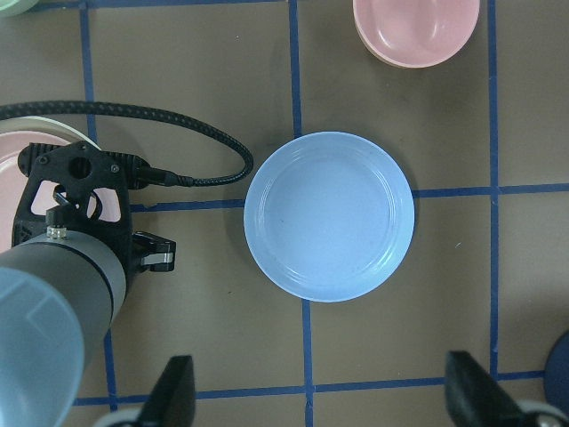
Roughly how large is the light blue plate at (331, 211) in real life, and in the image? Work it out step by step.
Real size ≈ 20.0 cm
Opposite edges: (329, 132), (329, 301)
Size in the image = 301 - 132 = 169 px
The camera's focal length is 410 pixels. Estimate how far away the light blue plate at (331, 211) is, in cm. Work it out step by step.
Depth = focal length * real size / size in the image = 410 * 20.0 / 169 = 48.5 cm
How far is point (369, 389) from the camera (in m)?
0.525
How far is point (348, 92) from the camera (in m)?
0.494
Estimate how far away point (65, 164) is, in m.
0.276
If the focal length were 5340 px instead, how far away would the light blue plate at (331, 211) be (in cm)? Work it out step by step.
Depth = focal length * real size / size in the image = 5340 * 20.0 / 169 = 632.0 cm
